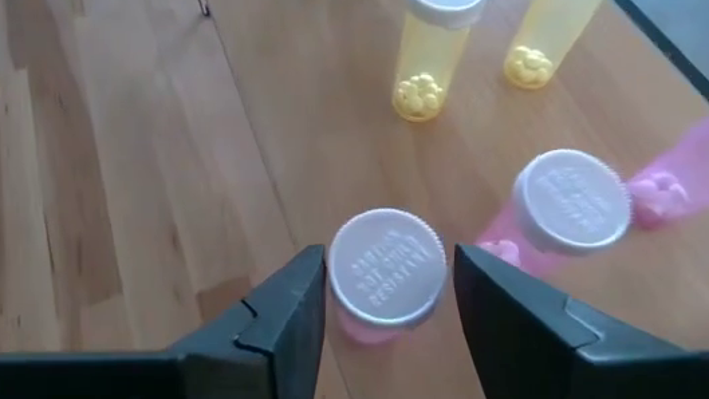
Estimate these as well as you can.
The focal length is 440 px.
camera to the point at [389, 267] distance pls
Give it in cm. Around 9.3 cm.
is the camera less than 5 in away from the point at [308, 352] yes
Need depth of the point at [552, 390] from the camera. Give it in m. The camera is 0.066 m from the point at [552, 390].
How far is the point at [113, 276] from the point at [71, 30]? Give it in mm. I get 245 mm.
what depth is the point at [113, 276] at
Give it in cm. 30.0 cm.
